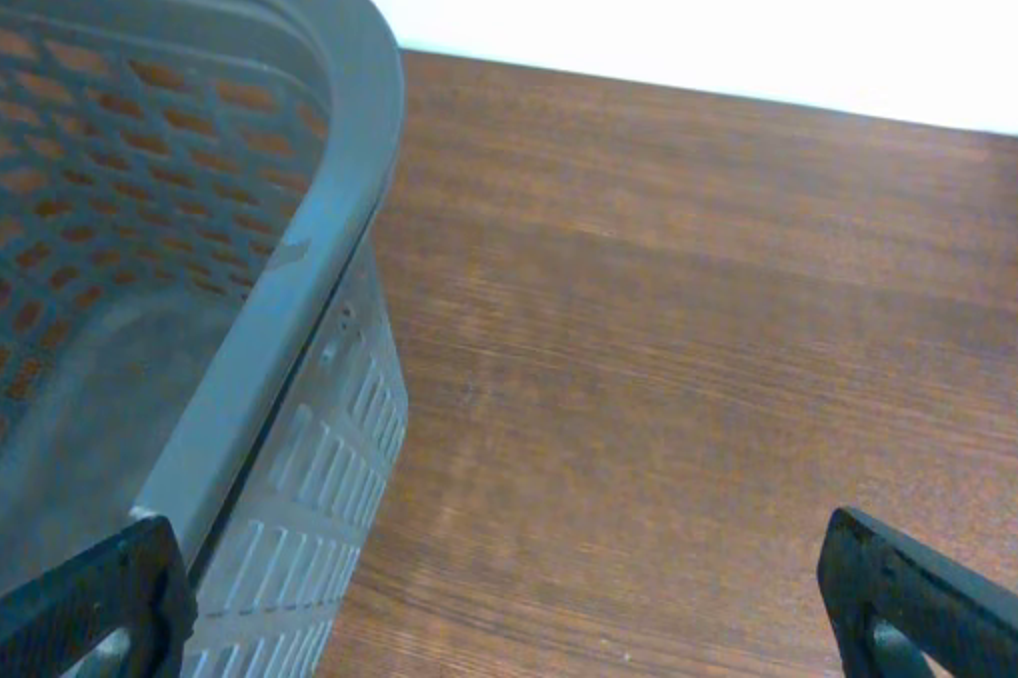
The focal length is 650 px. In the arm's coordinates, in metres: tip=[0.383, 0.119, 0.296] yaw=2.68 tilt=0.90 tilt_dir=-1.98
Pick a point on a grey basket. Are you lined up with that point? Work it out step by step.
Grey basket: at (133, 357)
Where the gripper would land, going straight down: (541, 608)
Error right in the picture ≈ -0.272 m
Error up in the picture ≈ 0.154 m
Picture right, in the arm's axes = (cos(yaw), sin(yaw)) = (cos(2.68), sin(2.68)) = (-0.895, 0.445)
Picture up, in the arm's axes = (-sin(yaw), cos(yaw)) = (-0.445, -0.895)
Move = error right × picture right + error up × picture up = -0.272 × (-0.895, 0.445) + 0.154 × (-0.445, -0.895) = (0.175, -0.259) m
Goal = tip + move = (0.383, 0.119) + (0.175, -0.259) = (0.558, -0.140) m
Length of the move = √(0.175² + (-0.259)²) = 0.313 m
Lined up (within 0.02 m)? 0.313 ≥ 0.02, so no
